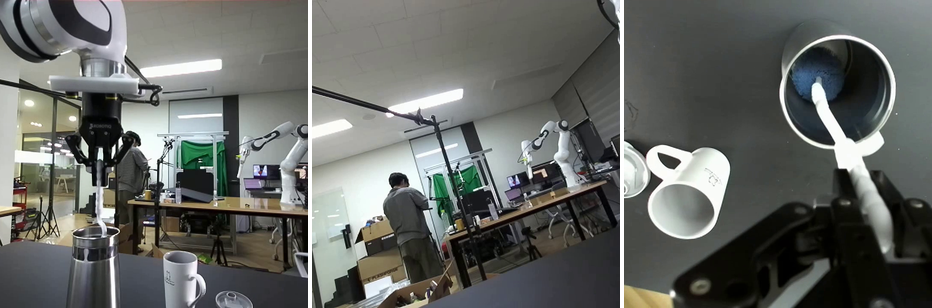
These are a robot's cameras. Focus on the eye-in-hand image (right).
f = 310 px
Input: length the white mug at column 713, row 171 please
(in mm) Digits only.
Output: 126
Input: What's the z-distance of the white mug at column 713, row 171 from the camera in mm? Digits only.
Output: 429
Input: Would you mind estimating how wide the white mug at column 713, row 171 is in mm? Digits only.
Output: 86
